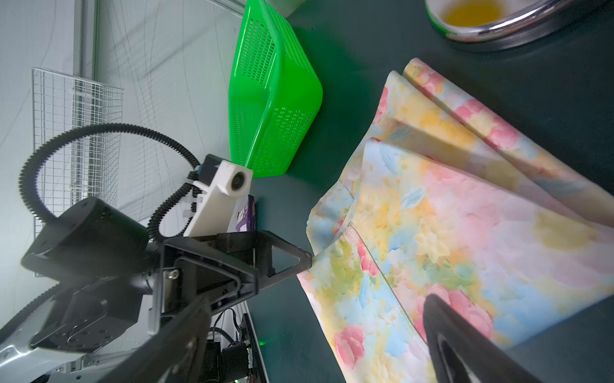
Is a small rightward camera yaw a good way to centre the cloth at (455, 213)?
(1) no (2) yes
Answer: (2)
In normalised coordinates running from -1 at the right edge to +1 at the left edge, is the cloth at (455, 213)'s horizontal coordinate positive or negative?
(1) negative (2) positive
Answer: (1)
